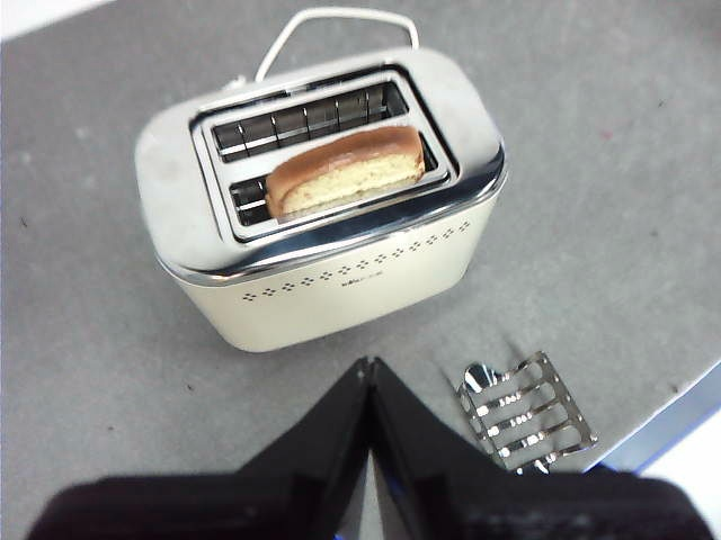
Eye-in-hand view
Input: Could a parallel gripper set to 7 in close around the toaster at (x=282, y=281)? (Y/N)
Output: N
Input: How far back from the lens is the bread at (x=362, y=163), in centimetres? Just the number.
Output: 31.1
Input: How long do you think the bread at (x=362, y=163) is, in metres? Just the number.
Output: 0.100
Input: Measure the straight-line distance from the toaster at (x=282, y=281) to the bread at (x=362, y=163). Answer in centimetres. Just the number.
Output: 9.2
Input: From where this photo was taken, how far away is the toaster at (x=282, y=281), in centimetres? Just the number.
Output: 33.4
